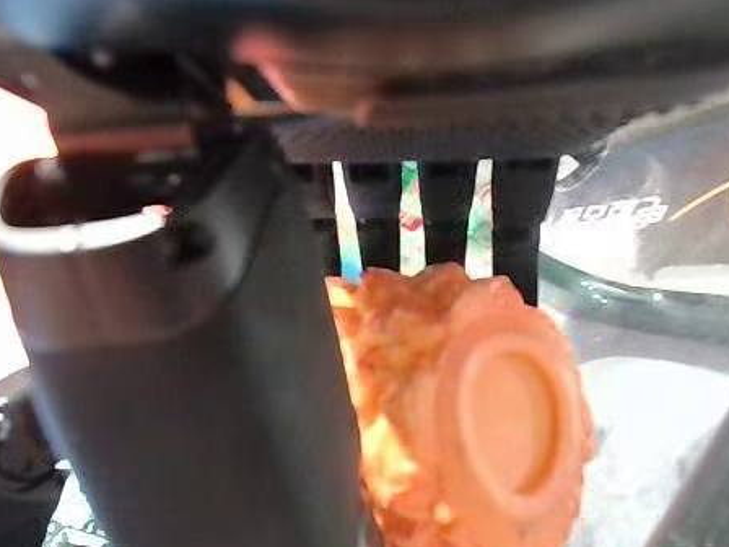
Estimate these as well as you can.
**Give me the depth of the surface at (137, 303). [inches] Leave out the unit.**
1.9

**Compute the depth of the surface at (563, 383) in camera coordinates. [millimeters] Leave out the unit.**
103

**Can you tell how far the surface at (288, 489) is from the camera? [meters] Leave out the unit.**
0.064

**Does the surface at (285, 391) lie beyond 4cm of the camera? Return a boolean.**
True

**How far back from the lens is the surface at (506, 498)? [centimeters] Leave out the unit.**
9.3

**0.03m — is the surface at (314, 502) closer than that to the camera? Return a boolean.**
False

